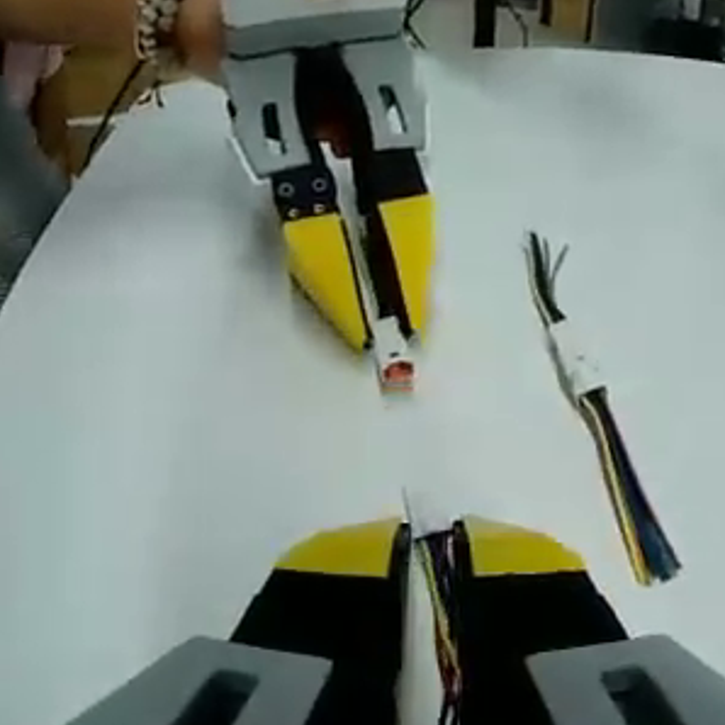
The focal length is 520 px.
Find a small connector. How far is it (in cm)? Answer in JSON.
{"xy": [392, 361], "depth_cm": 17.1}
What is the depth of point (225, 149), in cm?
34.5
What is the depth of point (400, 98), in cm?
19.9
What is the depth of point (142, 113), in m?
0.44
